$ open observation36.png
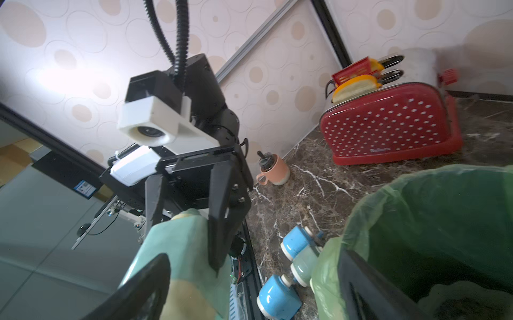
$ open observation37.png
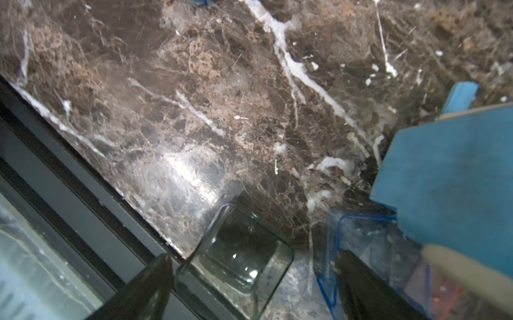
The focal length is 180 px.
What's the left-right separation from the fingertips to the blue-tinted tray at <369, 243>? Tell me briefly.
Probably 7.8 cm to the right.
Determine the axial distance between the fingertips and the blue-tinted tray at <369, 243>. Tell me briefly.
About 2.6 cm, forward only.
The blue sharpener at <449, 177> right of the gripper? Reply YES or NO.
YES
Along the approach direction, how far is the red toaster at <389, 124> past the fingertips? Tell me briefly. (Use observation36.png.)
Approximately 33.0 cm.
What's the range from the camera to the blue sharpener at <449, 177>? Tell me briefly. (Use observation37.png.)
It's about 7.6 cm away.
